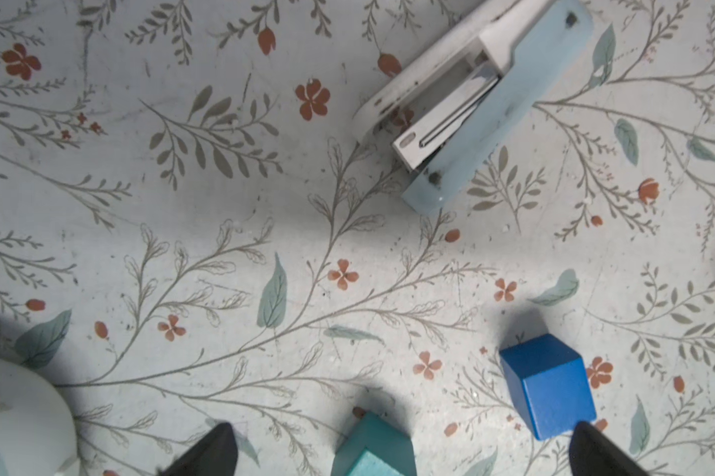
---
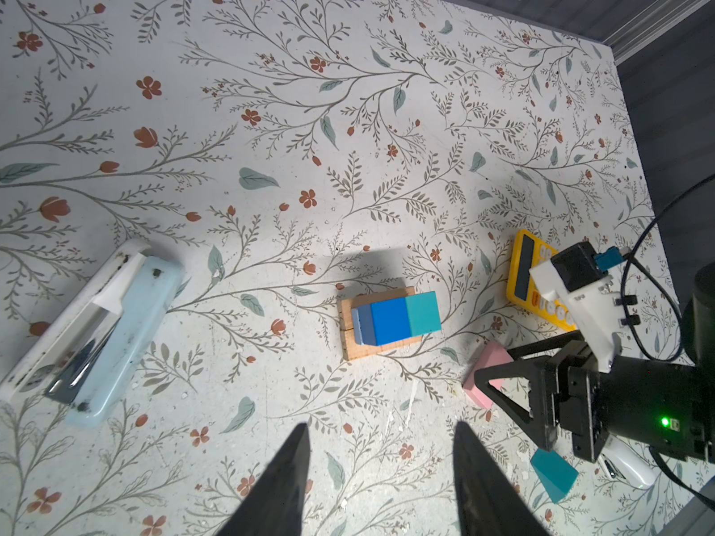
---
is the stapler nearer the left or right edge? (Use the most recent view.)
left
